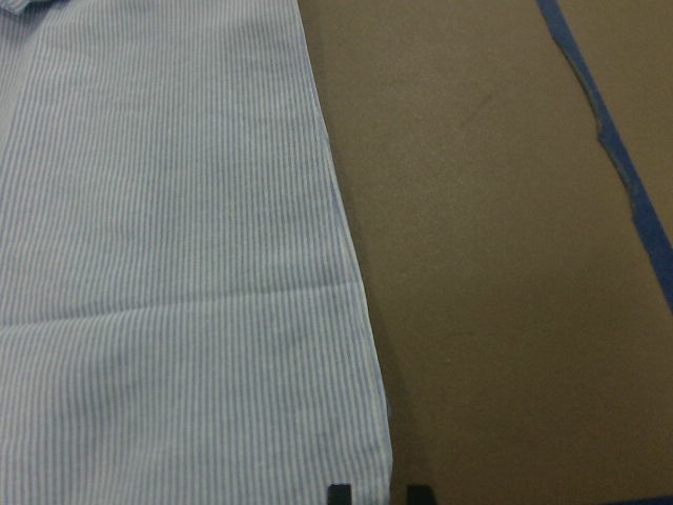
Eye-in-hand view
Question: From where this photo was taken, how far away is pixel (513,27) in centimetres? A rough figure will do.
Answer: It's about 25 centimeters away.

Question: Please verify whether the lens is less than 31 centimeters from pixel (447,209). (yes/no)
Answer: Yes.

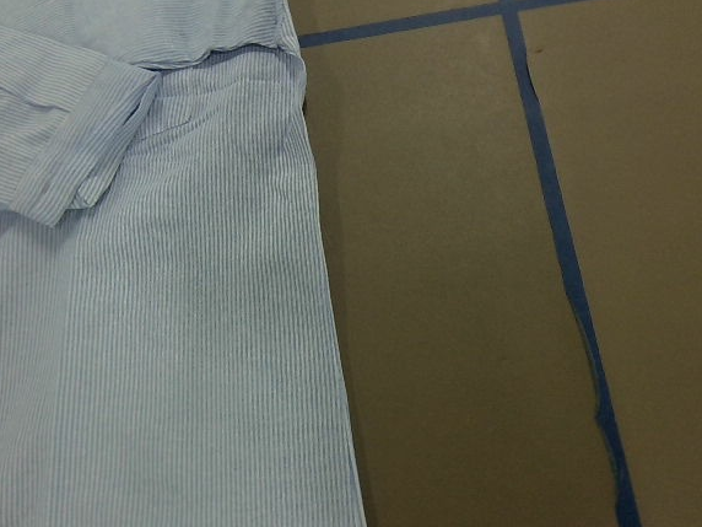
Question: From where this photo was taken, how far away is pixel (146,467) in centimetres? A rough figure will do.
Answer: It's about 29 centimeters away.

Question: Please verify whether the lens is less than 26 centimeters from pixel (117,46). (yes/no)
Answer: No.

